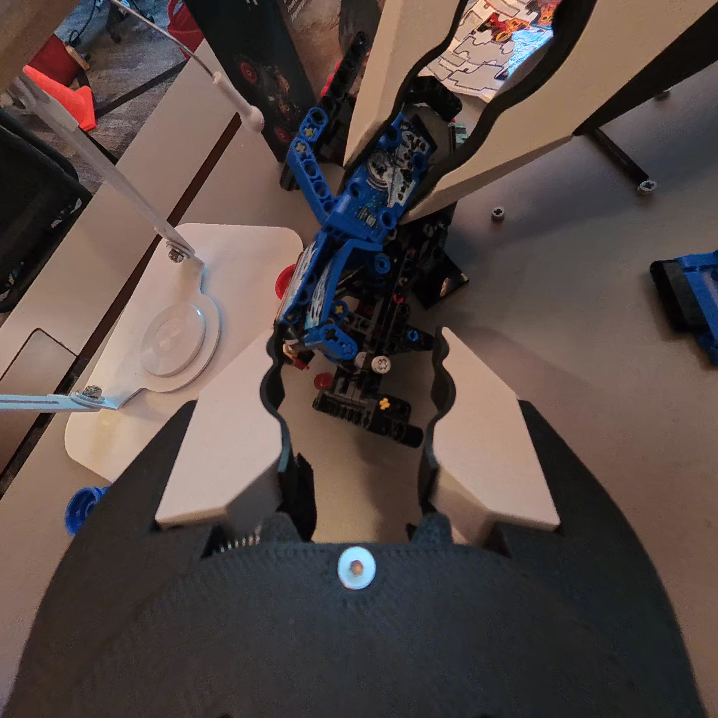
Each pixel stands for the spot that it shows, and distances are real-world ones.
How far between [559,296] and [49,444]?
0.408 meters

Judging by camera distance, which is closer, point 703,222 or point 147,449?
point 147,449

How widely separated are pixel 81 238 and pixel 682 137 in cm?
54.2

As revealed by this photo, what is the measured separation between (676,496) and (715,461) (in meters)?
0.022

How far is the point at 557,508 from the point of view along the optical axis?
0.062m

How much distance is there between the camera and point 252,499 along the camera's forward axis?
0.065 metres

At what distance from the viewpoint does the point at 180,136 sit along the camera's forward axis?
1.159 feet

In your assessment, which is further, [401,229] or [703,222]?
[703,222]

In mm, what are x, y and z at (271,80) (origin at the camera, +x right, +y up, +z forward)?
(-61, 193, 209)

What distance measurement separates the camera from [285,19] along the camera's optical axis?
0.569ft

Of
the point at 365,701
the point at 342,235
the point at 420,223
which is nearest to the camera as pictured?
the point at 365,701

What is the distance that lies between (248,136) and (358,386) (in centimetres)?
32.0

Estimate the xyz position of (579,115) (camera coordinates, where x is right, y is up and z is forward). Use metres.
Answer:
(0.068, 0.075, 0.093)

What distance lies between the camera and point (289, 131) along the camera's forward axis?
0.798ft

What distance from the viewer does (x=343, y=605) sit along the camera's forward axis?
4.5 centimetres

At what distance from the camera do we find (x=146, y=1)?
2507 millimetres

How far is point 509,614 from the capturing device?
0.145ft
